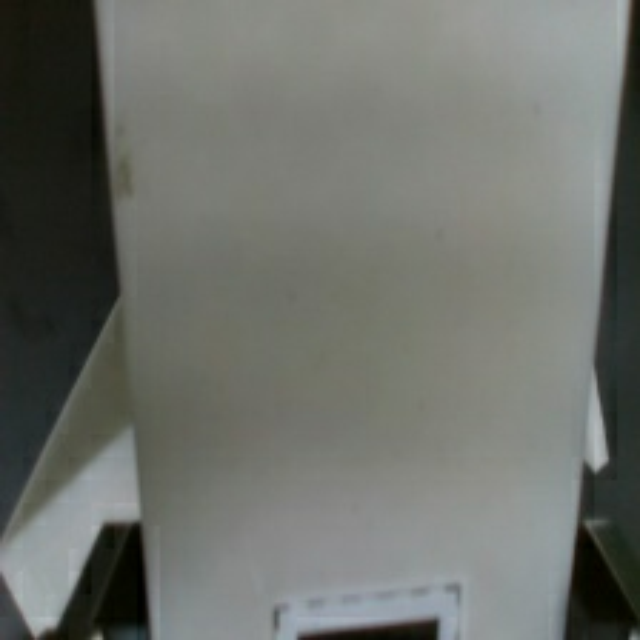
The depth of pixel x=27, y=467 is two hundred twenty millimetres.
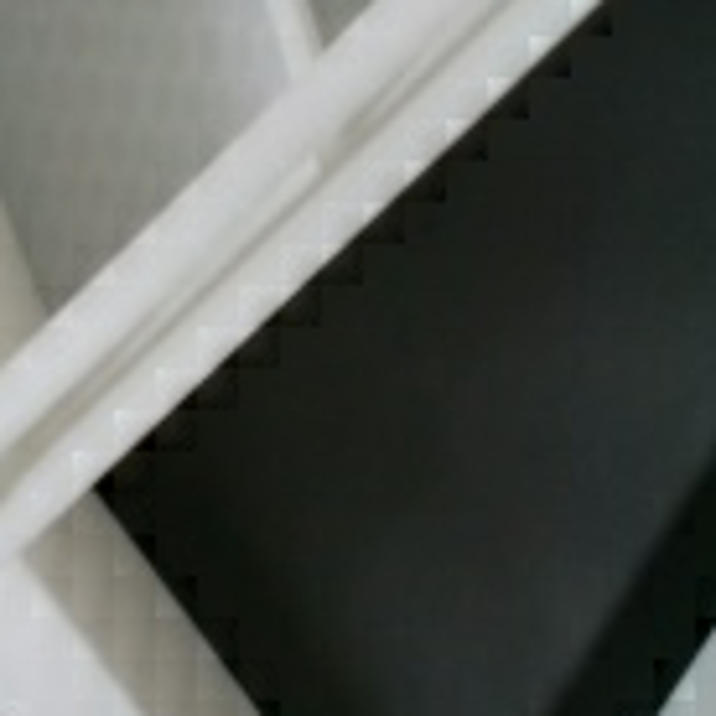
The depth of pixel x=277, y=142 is one hundred nineteen millimetres.
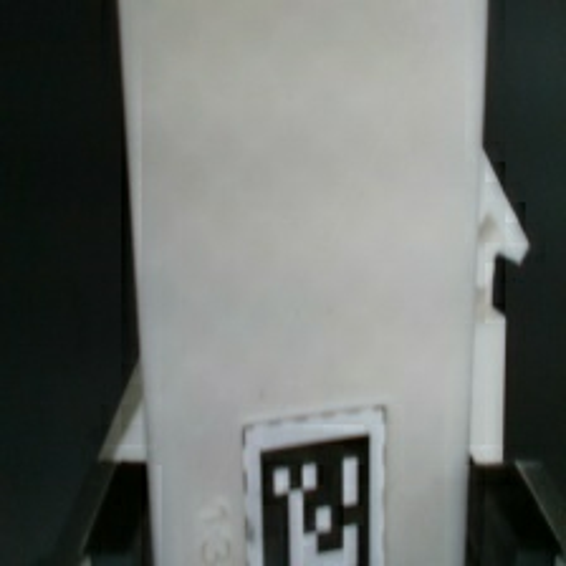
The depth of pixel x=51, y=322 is two hundred twenty-five millimetres.
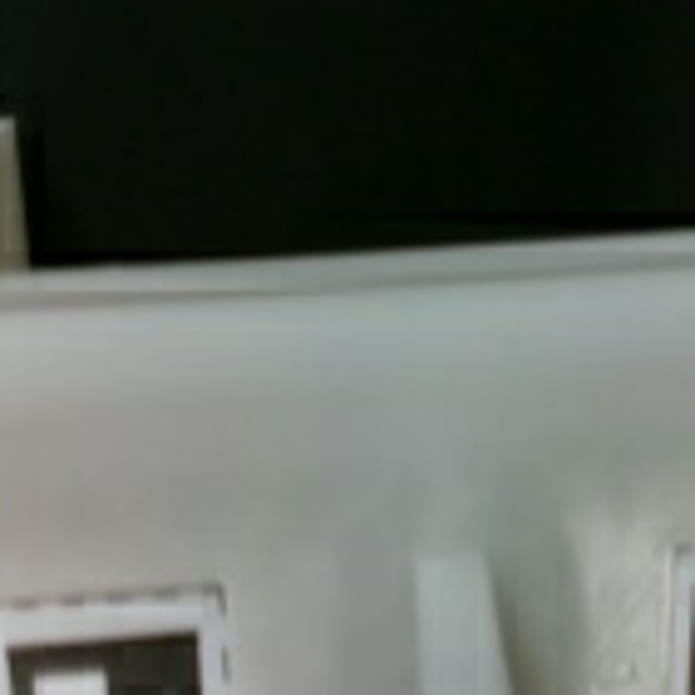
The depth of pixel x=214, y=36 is one hundred thirty-four millimetres.
